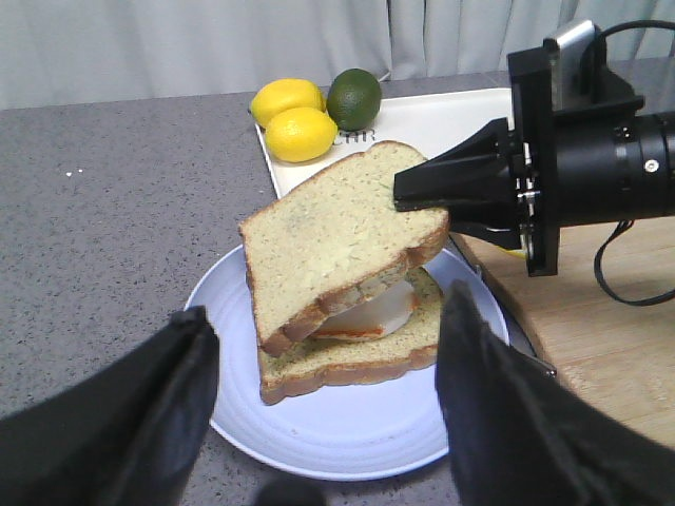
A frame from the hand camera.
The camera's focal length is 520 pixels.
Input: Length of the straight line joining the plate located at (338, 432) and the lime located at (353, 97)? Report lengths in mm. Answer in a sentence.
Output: The estimated distance from the lime to the plate is 395 mm.
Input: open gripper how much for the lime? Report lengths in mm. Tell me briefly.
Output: The lime is roughly 61 mm across.
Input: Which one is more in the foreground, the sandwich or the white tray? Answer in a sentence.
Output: Comparing the sandwich with the white tray, the nearer to the camera is the sandwich.
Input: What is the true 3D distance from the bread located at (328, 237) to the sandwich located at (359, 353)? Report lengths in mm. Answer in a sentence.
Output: A string stretched from the bread to the sandwich would measure 85 mm.
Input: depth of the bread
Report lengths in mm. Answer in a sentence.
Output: The estimated depth of the bread from the camera is 316 mm.
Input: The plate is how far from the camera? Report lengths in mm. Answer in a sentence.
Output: In this image, the depth of the plate is roughly 324 mm.
